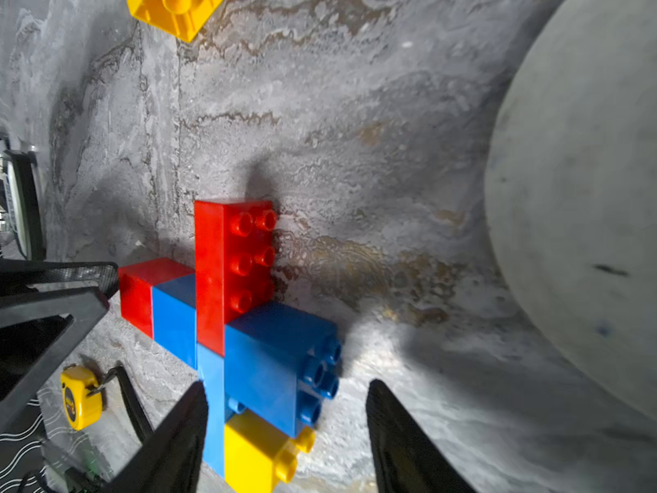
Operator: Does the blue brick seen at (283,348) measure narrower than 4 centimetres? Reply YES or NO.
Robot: NO.
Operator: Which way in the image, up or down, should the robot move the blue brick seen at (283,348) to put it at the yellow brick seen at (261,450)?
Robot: down
